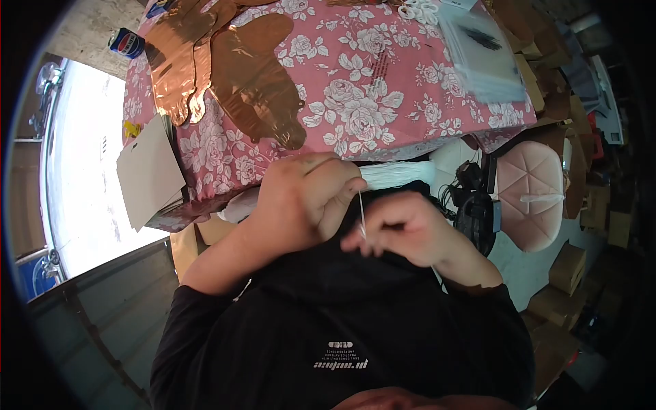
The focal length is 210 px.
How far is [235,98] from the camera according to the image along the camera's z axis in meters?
0.295

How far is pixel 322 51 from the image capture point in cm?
29.0

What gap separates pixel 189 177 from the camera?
303 mm

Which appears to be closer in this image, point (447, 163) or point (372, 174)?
point (372, 174)

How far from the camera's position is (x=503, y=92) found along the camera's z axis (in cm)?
29.6

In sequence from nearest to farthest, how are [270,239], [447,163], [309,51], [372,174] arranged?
[270,239], [309,51], [372,174], [447,163]

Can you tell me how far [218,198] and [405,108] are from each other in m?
0.429

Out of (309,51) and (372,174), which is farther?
(372,174)

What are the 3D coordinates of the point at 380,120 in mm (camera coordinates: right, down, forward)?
(75, -120, 303)

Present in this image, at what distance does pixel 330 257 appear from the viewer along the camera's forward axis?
281 mm

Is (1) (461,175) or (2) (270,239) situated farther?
(1) (461,175)

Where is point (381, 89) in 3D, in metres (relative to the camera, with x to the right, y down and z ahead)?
(0.080, -0.175, 0.299)

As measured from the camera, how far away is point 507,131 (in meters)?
0.403

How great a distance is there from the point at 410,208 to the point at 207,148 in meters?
0.320

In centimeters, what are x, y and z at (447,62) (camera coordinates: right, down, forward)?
(22.0, -25.6, 29.1)

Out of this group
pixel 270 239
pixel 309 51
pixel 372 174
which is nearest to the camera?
pixel 270 239

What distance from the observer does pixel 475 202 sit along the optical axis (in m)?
0.677

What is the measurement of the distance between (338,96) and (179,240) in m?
0.978

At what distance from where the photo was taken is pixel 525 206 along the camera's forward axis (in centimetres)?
53.7

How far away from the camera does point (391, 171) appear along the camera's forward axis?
1.599 feet

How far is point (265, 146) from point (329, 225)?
175 mm

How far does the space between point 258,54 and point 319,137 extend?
19.5 cm

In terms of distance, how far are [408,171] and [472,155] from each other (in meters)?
0.387
